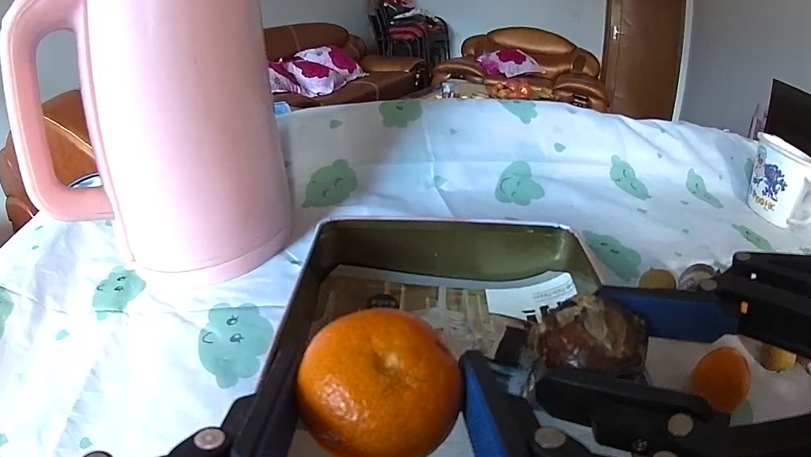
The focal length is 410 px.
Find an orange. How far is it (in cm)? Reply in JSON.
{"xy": [378, 386], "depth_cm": 9.4}
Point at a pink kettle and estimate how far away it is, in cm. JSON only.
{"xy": [161, 16], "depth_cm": 16.7}
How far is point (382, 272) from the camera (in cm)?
24.8
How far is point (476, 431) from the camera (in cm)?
9.4
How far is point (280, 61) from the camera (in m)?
2.433
